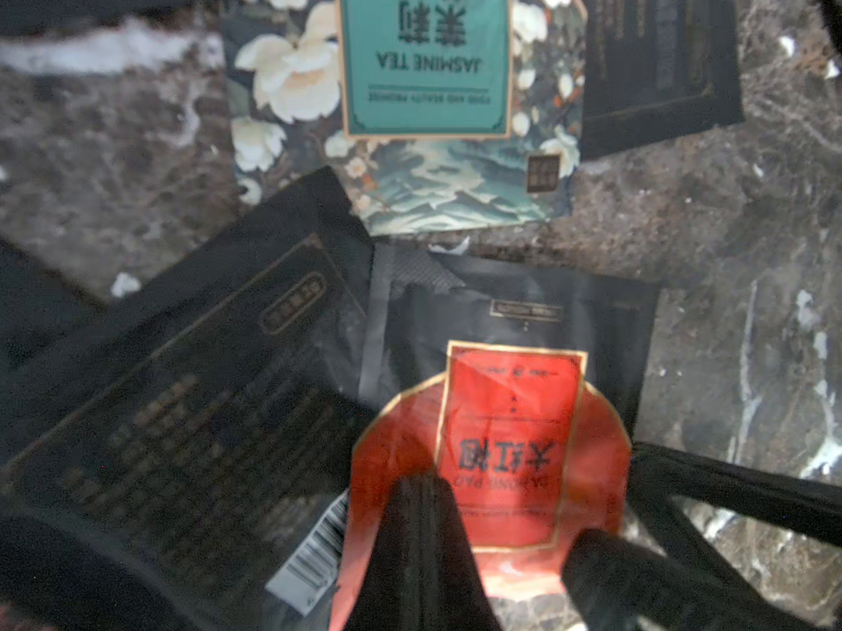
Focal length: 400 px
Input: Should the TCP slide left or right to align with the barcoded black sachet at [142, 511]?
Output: left
